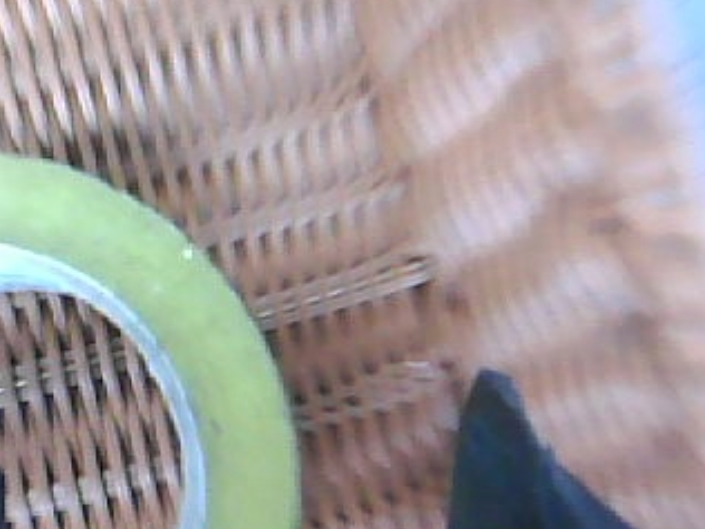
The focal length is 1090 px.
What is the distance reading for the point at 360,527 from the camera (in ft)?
0.732

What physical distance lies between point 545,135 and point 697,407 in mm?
51

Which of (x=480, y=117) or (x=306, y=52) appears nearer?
(x=480, y=117)

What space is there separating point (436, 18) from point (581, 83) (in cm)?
3.8

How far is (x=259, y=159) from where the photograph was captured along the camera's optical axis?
0.230 m

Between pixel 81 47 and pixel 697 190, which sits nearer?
pixel 697 190

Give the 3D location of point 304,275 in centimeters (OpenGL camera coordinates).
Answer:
(-1.0, -0.2, -22.7)

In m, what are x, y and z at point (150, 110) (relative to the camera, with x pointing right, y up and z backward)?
(-0.043, 0.033, -0.232)

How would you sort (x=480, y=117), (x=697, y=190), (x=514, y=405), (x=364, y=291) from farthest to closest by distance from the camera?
(x=364, y=291) > (x=480, y=117) > (x=697, y=190) > (x=514, y=405)

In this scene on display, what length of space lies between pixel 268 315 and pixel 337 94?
0.049 m

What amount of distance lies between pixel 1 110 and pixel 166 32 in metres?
0.040

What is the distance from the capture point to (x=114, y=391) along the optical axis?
221 mm

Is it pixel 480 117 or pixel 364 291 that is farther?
pixel 364 291

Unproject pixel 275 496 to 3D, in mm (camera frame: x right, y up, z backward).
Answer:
(-12, -37, -174)

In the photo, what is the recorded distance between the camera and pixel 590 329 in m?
0.190

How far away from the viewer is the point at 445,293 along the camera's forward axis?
222 millimetres

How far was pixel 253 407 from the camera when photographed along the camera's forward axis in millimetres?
175

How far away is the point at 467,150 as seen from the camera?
207 millimetres

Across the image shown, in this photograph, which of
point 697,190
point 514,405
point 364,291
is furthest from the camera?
point 364,291

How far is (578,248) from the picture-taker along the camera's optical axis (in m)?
0.189

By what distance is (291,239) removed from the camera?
228 millimetres

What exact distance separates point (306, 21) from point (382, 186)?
39mm
